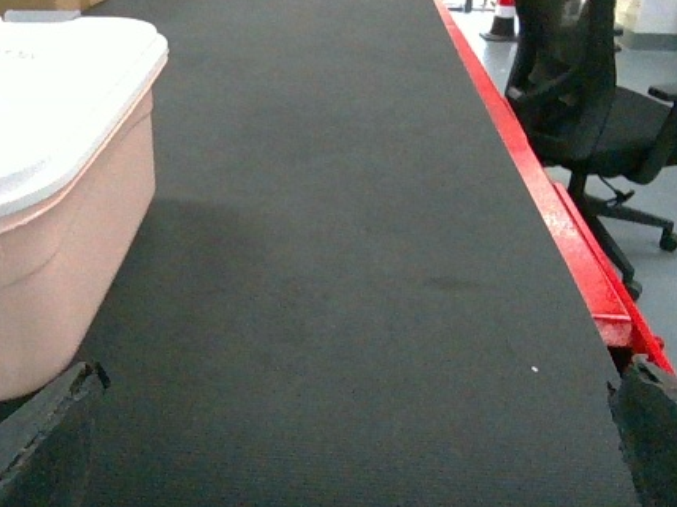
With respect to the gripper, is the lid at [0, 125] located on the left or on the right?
Left for the lid at [0, 125].

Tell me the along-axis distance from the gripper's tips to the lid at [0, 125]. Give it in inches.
9.6 in ahead.

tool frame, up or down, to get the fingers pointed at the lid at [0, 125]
Move down.

